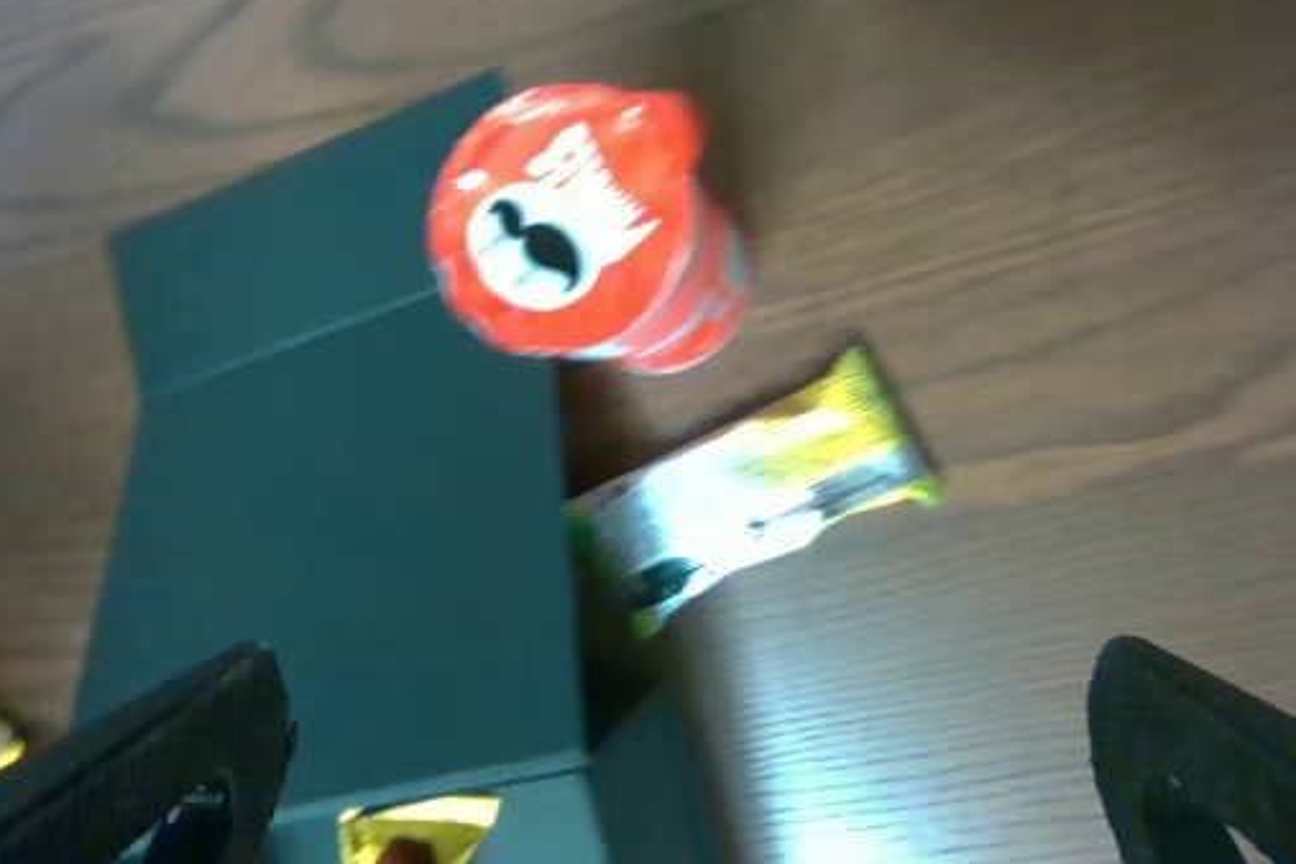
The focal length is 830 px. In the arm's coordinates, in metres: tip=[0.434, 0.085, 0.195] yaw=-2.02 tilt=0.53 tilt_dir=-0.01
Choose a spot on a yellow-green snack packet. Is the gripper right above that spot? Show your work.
Yellow-green snack packet: at (729, 504)
Where the gripper would land: (813, 534)
Error right in the image ~ -0.028 m
Error up in the image ~ 0.009 m
Image right, in the arm's axes = (cos(yaw), sin(yaw)) = (cos(-2.02), sin(-2.02)) = (-0.434, -0.901)
Image up, in the arm's axes = (-sin(yaw), cos(yaw)) = (0.901, -0.434)
Move = error right * image right + error up * image up = -0.028 * (-0.434, -0.901) + 0.009 * (0.901, -0.434) = (0.020, 0.021) m
New position = tip + move = (0.434, 0.085) + (0.020, 0.021) = (0.454, 0.106) m
Distance to move = sqrt(0.020**2 + 0.021**2) = 0.029 m
Lined up (within 0.02 m)? 0.029 >= 0.02, so no
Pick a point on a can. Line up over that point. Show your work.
Can: at (584, 241)
Where the gripper would land: (813, 534)
Error right in the image ~ -0.052 m
Error up in the image ~ 0.080 m
Image right, in the arm's axes = (cos(yaw), sin(yaw)) = (cos(-2.02), sin(-2.02)) = (-0.434, -0.901)
Image up, in the arm's axes = (-sin(yaw), cos(yaw)) = (0.901, -0.434)
Move = error right * image right + error up * image up = -0.052 * (-0.434, -0.901) + 0.080 * (0.901, -0.434) = (0.095, 0.012) m
New position = tip + move = (0.434, 0.085) + (0.095, 0.012) = (0.529, 0.097) m
Distance to move = sqrt(0.095**2 + 0.012**2) = 0.096 m
Lined up to begin with (within 0.02 m)? 0.096 >= 0.02, so no
